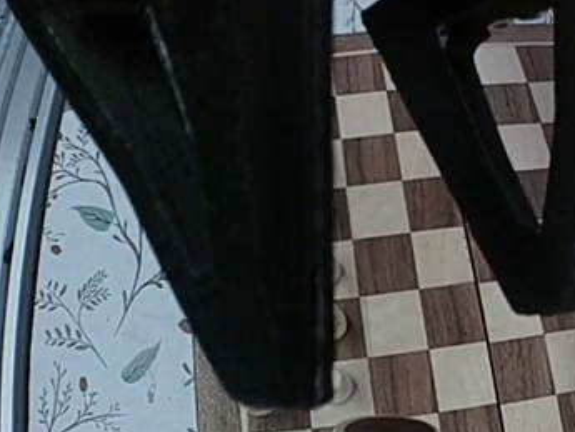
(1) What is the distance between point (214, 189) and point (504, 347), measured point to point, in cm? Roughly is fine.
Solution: Best guess: 24 cm.
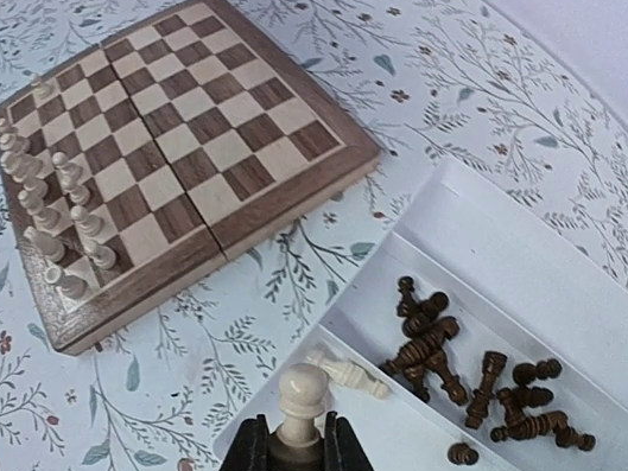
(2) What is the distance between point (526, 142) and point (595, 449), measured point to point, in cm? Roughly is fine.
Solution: Best guess: 28 cm.
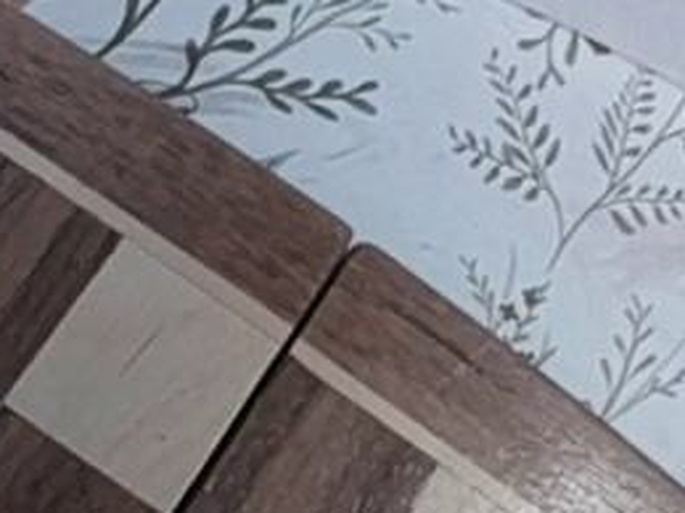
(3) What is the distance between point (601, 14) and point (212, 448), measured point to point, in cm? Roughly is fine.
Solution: Best guess: 14 cm.
